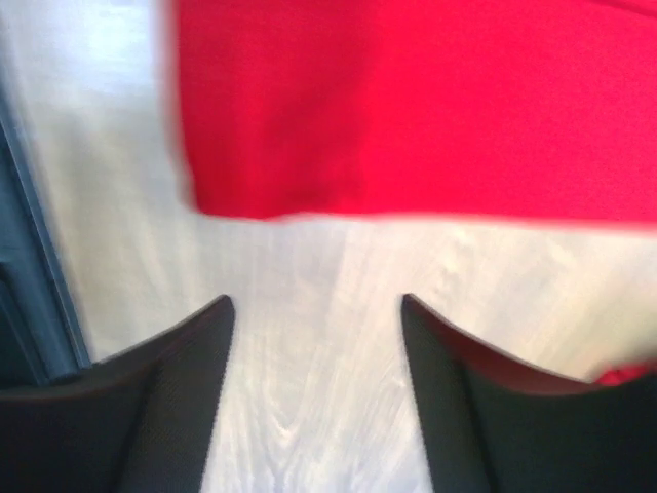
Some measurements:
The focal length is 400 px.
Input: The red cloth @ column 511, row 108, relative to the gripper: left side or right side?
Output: right
